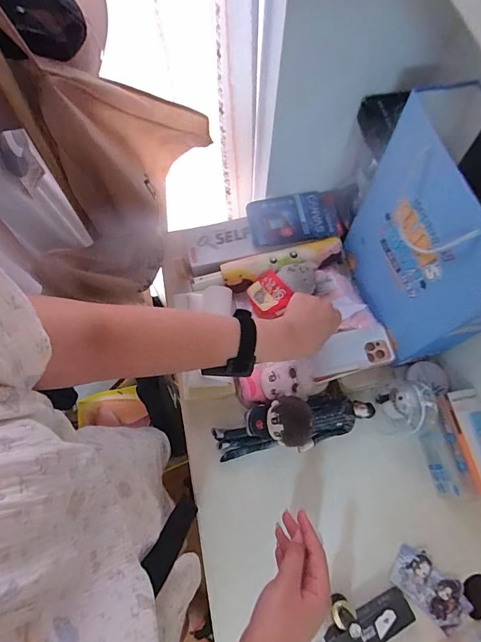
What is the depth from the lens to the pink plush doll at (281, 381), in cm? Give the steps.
Edges: (237, 394), (328, 382)
Physical span across the line of sight ≈ 15.2 cm
Span in pixels = √((328 - 237)² + (394 - 382)²) = 92 px
Focal length ≈ 370 px
Distance from the camera = focal length · physical span / span in pixels = 370 · 15.2 / 92 = 61.1 cm
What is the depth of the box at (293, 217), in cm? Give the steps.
Edges: (249, 227), (337, 210)
Physical span across the line of sight ≈ 17.4 cm
Span in pixels = √((337 - 249)² + (227 - 210)²) = 90 px
Distance from the camera = focal length · physical span / span in pixels = 370 · 17.4 / 90 = 71.5 cm
